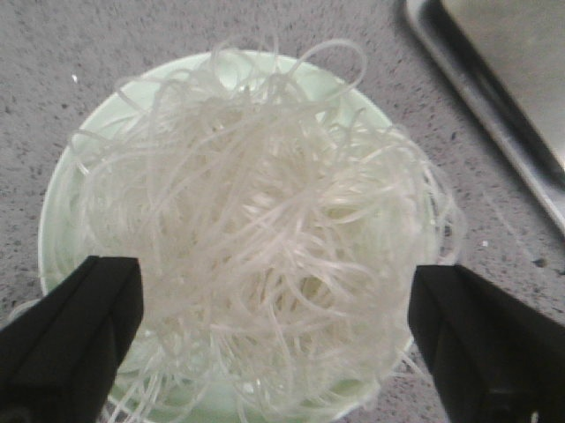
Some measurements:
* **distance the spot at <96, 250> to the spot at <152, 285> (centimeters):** 5
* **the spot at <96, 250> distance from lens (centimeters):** 20
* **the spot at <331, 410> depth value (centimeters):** 18
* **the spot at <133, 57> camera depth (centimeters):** 23
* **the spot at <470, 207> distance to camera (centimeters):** 24
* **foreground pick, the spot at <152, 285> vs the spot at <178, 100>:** spot at <152, 285>
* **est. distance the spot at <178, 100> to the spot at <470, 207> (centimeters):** 16
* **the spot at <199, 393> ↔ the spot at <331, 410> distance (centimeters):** 5
